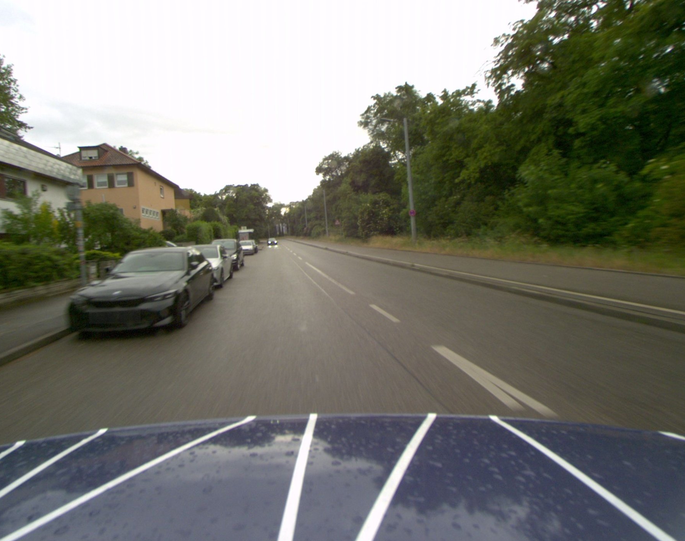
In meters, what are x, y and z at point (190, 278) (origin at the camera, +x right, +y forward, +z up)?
(-3.20, 7.15, -0.16)

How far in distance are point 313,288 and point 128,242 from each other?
11.2 metres

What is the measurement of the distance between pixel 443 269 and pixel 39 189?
2066 centimetres

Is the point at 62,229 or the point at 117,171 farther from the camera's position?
the point at 117,171

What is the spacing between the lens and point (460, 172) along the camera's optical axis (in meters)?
22.5

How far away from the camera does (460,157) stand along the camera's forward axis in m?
20.8

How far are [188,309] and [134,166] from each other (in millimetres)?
29498

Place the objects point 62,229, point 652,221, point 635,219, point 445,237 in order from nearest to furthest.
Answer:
1. point 652,221
2. point 635,219
3. point 62,229
4. point 445,237

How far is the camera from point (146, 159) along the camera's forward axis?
49.1m

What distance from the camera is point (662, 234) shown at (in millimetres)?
10039

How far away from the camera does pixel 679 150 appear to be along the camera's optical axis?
13.3 meters

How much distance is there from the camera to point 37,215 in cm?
1423

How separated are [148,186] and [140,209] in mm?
3268

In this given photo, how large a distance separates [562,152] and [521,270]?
10.2m

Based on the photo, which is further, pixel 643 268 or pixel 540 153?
pixel 540 153

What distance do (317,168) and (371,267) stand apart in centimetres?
6520

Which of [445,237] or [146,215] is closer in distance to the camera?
[445,237]

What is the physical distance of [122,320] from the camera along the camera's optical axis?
5.38 meters

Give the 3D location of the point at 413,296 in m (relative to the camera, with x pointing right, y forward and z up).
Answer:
(1.77, 9.21, -0.61)

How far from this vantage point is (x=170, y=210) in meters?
36.7

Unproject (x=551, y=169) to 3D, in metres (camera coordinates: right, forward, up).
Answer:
(8.41, 14.68, 4.16)

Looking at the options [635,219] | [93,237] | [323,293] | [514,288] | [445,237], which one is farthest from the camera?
[445,237]

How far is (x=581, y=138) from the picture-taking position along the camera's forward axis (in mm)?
18965
